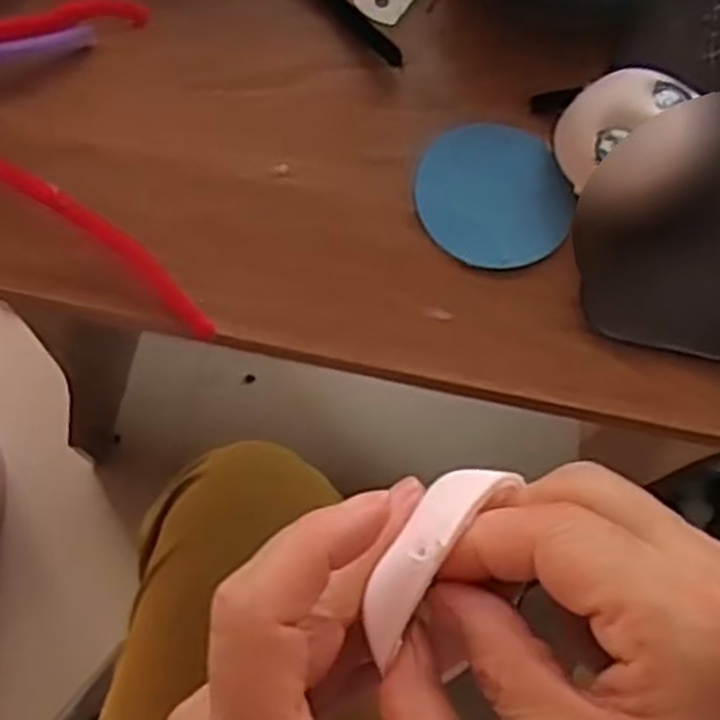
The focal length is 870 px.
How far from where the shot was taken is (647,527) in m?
0.209

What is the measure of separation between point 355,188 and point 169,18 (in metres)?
0.103

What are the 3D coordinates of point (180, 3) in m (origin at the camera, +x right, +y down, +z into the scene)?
(-0.070, -0.140, 0.334)

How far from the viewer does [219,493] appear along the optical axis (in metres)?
0.520

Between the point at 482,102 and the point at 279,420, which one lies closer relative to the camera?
the point at 482,102

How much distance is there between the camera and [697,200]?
0.315 m

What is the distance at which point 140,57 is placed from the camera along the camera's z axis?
328 millimetres

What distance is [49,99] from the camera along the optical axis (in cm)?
31.6

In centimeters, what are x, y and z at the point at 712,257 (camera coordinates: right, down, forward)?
(12.6, -3.7, 31.4)

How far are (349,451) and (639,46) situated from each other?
734 millimetres

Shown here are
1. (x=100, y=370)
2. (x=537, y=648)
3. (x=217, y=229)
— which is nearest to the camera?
(x=537, y=648)

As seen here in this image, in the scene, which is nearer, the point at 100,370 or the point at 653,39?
the point at 653,39

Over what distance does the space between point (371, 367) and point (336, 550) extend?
107mm

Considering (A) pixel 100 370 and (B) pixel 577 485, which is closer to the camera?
(B) pixel 577 485

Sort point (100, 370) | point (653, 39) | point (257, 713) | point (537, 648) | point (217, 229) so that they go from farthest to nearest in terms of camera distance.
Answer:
point (100, 370), point (653, 39), point (217, 229), point (537, 648), point (257, 713)

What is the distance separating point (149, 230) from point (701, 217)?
0.197 meters

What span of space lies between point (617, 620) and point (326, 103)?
21.6 centimetres

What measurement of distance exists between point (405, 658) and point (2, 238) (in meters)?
0.197

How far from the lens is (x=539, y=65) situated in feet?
1.113

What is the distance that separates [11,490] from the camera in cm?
95.6

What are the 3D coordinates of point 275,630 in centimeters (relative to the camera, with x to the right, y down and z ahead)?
(-1.9, 5.9, 19.1)

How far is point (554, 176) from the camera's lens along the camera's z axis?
1.043ft

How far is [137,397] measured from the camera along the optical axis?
983 millimetres
